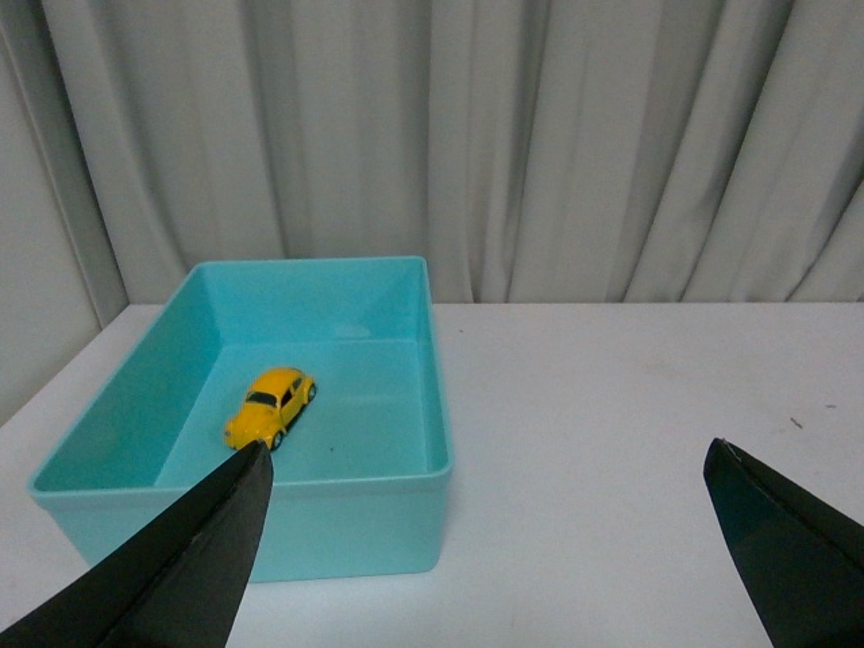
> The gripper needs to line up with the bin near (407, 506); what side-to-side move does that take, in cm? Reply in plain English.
For the fingers to line up with the bin near (407, 506), the hand should shift 2.3 cm to the left.
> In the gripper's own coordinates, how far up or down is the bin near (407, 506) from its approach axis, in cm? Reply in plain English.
In the gripper's frame, the bin near (407, 506) sits relative to its pointing line, up or down, at 17.2 cm down.
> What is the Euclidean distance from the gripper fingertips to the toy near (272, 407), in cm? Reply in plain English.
The gap between the jaw tips and the toy near (272, 407) is about 38.0 cm.
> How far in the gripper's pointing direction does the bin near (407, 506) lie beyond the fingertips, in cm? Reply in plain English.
Along the tool axis, the bin near (407, 506) sits beyond the tool tip by 14.0 cm.
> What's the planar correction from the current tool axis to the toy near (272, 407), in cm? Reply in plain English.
In gripper coordinates, pointing the fingers straight at the toy near (272, 407) calls for a shift of 14.2 cm to the left and 21.1 cm down.
